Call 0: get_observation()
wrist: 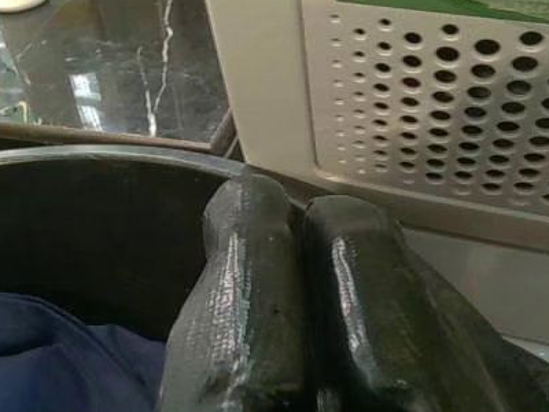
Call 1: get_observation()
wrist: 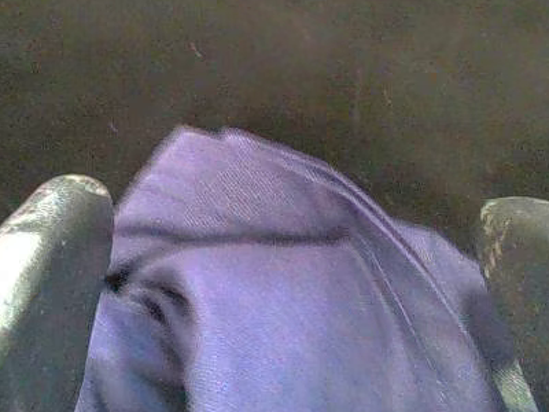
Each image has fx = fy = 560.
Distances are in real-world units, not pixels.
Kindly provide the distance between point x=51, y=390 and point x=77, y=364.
The actual distance between point x=51, y=390 and point x=77, y=364 is close to 11 mm.
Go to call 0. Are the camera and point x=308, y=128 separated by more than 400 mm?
no
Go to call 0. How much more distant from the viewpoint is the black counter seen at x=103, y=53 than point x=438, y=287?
The distance from the camera to the black counter seen at x=103, y=53 minus the distance to point x=438, y=287 comes out to 457 mm.
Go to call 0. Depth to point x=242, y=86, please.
Point x=242, y=86 has a depth from the camera of 192 mm.
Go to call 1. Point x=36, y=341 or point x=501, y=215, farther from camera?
In terms of distance to the camera, between point x=36, y=341 and point x=501, y=215 the larger belongs to point x=501, y=215.
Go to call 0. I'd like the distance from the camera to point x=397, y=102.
Point x=397, y=102 is at a depth of 192 mm.
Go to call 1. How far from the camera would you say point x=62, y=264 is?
From where the picture was taken, point x=62, y=264 is about 72 mm away.
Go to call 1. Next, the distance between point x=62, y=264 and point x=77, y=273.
Measured point to point, point x=62, y=264 and point x=77, y=273 are 6 mm apart.
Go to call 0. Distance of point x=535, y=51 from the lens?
The camera depth at point x=535, y=51 is 179 mm.
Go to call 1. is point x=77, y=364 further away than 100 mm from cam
no
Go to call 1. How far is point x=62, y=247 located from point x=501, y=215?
The distance of point x=62, y=247 from point x=501, y=215 is about 73 mm.
